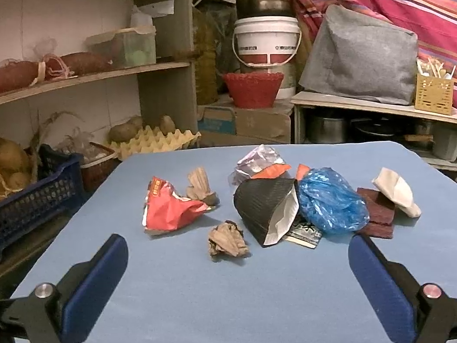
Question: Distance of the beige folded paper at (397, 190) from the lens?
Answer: 328 mm.

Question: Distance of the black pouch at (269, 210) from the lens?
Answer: 315 mm.

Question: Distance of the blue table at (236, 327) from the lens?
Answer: 213 mm.

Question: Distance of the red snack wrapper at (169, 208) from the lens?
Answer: 351 mm.

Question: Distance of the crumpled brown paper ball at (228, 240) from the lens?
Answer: 294 mm.

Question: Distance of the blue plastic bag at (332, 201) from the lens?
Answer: 326 mm.

